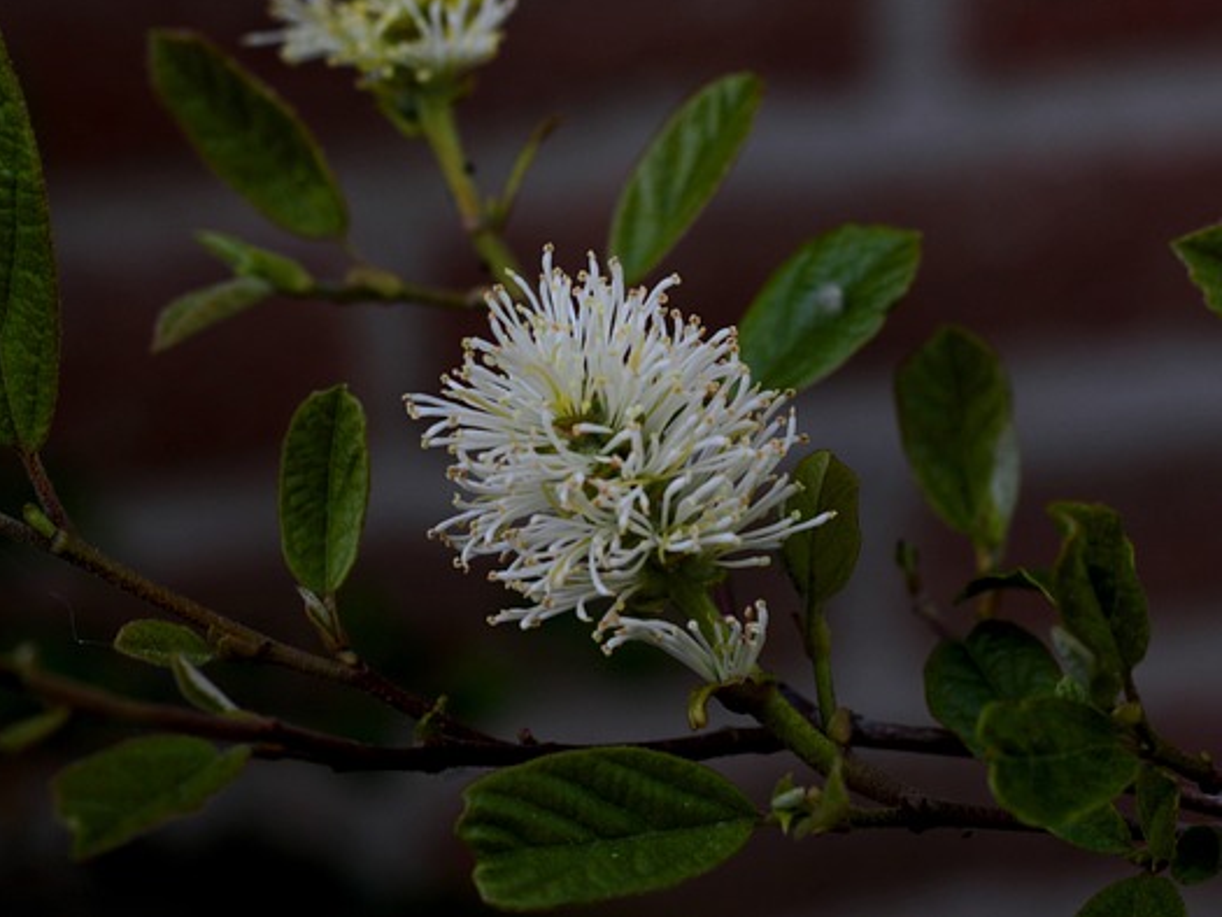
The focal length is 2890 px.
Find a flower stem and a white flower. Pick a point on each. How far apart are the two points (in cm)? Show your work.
Flower stem: pixel (464, 185), depth ≈ 37.8 cm
White flower: pixel (615, 464), depth ≈ 29.2 cm
Gap in the image plane ≈ 3.7 cm
Depth gap = 37.8 - 29.2 = 8.6 cm
Total distance = sqrt(gap in the image plane^2 + depth gap^2) = sqrt(3.7^2 + 8.6^2) = 9.4 cm
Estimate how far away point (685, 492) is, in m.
0.29
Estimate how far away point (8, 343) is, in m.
0.30
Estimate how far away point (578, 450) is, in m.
0.30
